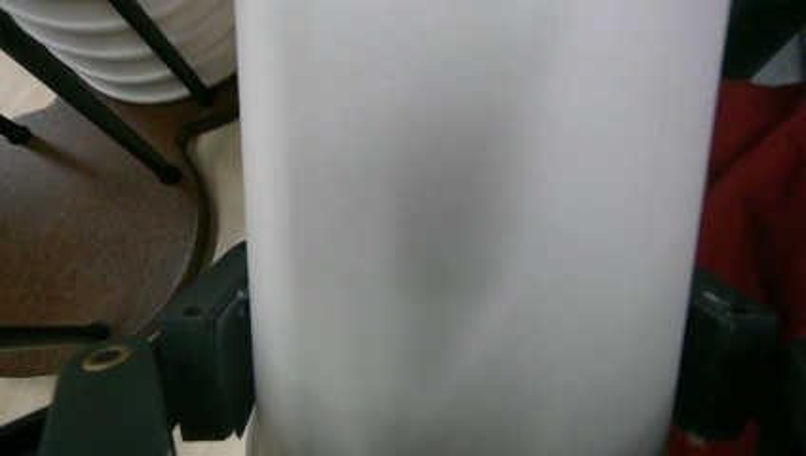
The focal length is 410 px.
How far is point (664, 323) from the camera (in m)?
0.060
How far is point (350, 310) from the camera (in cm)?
5.5
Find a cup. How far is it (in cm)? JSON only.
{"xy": [474, 228], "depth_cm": 5.2}
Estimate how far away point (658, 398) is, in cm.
6.3
